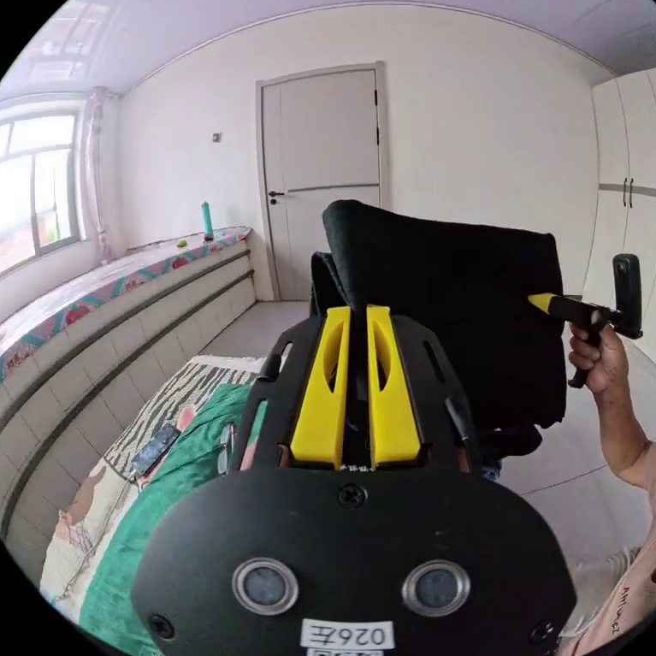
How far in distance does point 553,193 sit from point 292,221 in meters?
2.465

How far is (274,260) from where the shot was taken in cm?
222.0

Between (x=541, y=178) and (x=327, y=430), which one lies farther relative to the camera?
(x=541, y=178)

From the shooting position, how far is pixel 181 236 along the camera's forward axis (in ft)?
7.610

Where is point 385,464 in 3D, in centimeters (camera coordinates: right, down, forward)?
(1.5, 4.0, 6.2)

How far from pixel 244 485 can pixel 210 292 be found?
2.002m

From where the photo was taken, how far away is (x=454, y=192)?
1.619 meters

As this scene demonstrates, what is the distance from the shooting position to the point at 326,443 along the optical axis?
0.067m

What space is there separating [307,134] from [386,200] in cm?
90.5

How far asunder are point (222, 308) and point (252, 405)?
6.756 feet

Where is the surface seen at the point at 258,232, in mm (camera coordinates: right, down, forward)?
(-674, -886, 2132)

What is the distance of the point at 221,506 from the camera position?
0.154ft

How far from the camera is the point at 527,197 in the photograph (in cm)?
143.8

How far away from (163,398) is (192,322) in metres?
1.062

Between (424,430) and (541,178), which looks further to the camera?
(541,178)

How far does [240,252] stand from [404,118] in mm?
1873

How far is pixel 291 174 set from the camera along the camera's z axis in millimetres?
1835

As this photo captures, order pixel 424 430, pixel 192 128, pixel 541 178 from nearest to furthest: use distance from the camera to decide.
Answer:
pixel 424 430 → pixel 541 178 → pixel 192 128

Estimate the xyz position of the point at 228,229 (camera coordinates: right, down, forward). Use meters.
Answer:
(-0.974, -0.916, 2.108)

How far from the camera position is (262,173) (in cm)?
187.0

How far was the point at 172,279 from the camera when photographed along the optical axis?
1431mm

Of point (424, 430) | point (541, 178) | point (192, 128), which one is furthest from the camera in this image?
point (192, 128)
